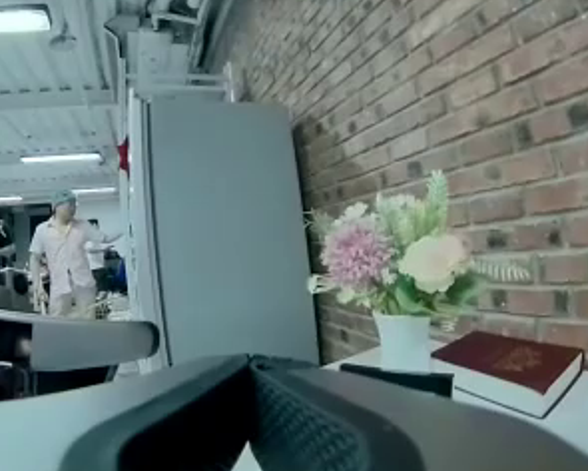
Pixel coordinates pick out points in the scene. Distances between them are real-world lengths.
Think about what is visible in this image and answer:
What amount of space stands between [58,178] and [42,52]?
1.95 meters

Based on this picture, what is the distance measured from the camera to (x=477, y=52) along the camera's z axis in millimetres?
494

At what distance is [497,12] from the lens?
43.2 centimetres

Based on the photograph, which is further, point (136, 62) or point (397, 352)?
point (136, 62)

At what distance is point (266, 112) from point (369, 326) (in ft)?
2.56

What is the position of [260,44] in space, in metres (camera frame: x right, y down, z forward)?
(-0.147, -0.947, 1.305)

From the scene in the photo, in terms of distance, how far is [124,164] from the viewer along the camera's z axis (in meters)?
0.96

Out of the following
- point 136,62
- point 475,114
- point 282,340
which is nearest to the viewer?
point 475,114

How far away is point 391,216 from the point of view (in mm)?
251

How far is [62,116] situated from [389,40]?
150.85 inches

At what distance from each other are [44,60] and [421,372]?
3505 mm

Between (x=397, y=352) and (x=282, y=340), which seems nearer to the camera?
(x=397, y=352)

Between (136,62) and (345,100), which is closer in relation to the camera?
(345,100)

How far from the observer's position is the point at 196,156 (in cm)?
85.9

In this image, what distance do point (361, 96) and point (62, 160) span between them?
159.37 inches

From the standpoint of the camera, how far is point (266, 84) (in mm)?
1305

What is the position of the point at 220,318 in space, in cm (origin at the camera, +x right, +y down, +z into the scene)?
(-21.6, 25.2, 87.2)

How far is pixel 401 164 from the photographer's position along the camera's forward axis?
72.5 cm

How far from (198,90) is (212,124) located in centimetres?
77.8

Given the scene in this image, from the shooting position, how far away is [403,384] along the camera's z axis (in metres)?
0.27

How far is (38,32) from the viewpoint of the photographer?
5.297ft

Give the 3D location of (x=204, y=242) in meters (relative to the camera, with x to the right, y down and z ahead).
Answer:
(-0.264, 0.024, 0.860)

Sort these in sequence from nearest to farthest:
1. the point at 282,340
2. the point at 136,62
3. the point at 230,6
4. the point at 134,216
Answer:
the point at 134,216
the point at 282,340
the point at 230,6
the point at 136,62
